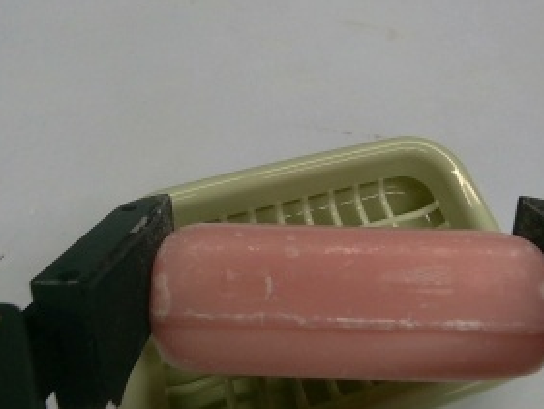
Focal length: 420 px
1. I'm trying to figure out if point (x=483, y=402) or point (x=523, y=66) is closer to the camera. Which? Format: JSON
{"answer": "point (x=483, y=402)"}
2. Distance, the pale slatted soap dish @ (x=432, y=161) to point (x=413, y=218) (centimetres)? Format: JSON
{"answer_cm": 2.1}
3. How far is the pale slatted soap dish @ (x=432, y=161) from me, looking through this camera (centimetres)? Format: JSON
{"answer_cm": 14.5}
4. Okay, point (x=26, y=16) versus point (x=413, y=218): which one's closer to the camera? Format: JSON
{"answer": "point (x=413, y=218)"}
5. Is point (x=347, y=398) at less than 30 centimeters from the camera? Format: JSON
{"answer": true}
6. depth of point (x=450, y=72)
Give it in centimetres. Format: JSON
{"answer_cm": 20.7}
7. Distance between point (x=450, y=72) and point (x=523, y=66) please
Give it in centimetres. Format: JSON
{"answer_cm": 4.1}
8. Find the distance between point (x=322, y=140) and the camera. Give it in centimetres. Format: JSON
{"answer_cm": 18.8}
